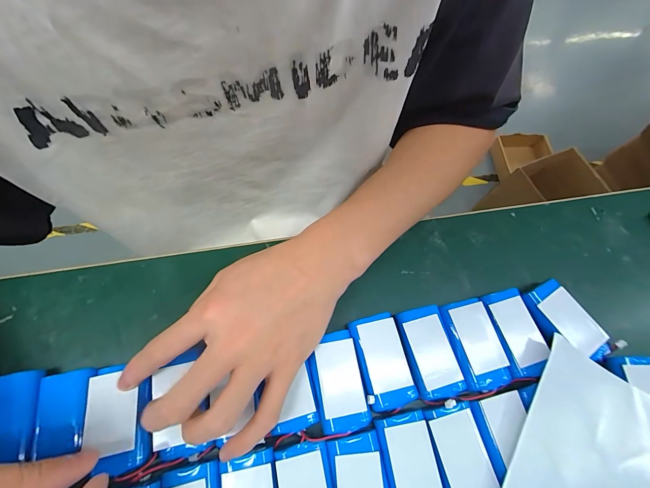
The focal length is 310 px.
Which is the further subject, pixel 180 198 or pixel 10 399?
pixel 180 198

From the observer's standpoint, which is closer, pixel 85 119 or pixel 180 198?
pixel 85 119

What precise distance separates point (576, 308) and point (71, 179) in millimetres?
431

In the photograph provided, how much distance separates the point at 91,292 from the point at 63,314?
0.085ft

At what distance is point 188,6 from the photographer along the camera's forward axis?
0.528 feet

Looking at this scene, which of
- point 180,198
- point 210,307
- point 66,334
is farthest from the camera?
point 180,198

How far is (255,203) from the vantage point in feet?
1.166

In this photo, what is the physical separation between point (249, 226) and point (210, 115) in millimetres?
171

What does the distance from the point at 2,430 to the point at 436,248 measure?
1.171 ft

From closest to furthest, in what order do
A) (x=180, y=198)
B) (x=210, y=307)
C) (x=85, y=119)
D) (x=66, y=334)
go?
(x=210, y=307) < (x=85, y=119) < (x=66, y=334) < (x=180, y=198)

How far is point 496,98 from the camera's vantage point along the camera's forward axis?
0.266 m

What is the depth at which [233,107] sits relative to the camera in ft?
0.762

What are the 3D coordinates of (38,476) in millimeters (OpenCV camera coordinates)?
(-149, 121, 160)

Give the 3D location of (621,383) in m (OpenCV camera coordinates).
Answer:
(0.227, 0.107, 0.236)

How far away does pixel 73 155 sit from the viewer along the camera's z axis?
23.5cm

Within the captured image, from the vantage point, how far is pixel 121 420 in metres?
0.206

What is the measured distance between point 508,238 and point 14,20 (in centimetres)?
38.4

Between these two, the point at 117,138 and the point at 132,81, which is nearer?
the point at 132,81

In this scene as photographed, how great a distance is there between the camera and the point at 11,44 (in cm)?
16.6

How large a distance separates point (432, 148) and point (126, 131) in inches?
9.78

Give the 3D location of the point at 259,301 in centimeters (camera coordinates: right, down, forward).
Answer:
(-4.3, 3.7, 20.0)

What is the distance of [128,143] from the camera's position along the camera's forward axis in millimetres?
239

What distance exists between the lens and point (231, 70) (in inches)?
8.00
